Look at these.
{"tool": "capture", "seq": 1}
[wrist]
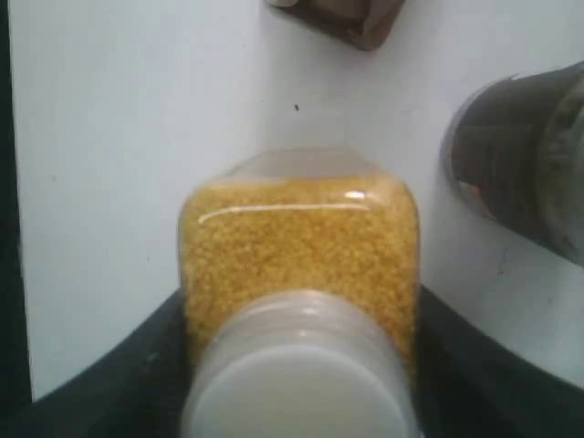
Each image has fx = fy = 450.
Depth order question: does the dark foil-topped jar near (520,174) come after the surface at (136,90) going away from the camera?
nope
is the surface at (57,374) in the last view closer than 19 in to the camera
yep
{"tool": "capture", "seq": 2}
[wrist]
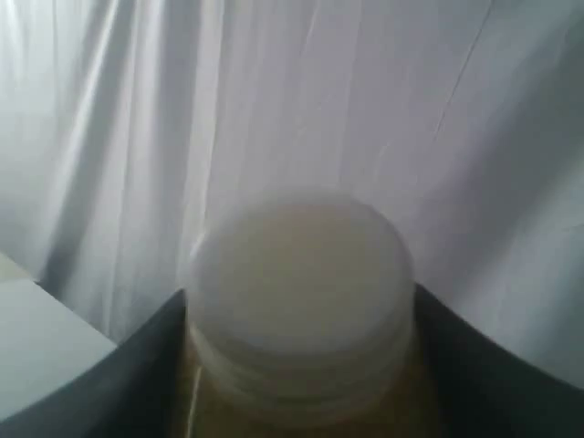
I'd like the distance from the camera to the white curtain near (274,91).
The white curtain near (274,91) sits about 29.1 in away.
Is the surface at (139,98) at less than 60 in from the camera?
yep
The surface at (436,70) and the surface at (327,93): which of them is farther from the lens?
The surface at (327,93) is farther.
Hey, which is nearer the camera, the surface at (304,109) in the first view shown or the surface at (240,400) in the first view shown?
I'd say the surface at (240,400) in the first view shown.
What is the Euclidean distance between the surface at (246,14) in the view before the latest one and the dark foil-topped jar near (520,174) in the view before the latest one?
It comes to 5.8 in.
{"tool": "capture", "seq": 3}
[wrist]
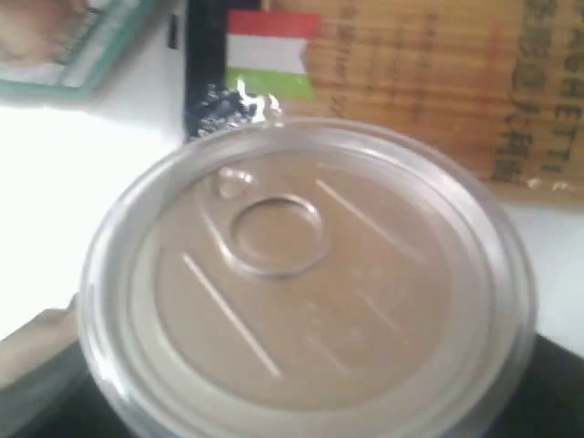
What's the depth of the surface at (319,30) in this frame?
I'd say 6.2 in.
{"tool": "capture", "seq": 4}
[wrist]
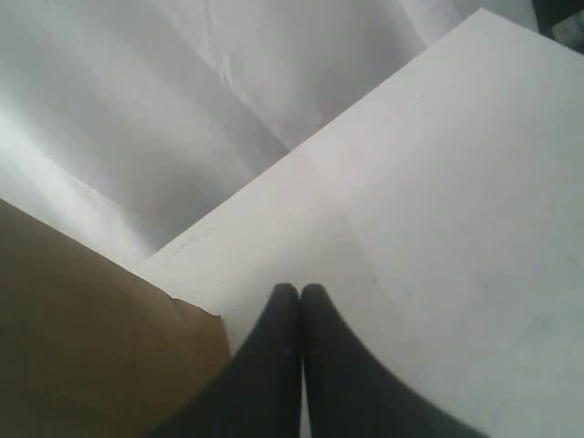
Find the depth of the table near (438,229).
The depth is 15.8 in.
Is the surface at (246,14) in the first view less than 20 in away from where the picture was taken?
yep
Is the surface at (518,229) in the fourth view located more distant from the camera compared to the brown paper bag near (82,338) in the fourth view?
yep
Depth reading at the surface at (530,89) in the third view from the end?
Roughly 21.2 in.
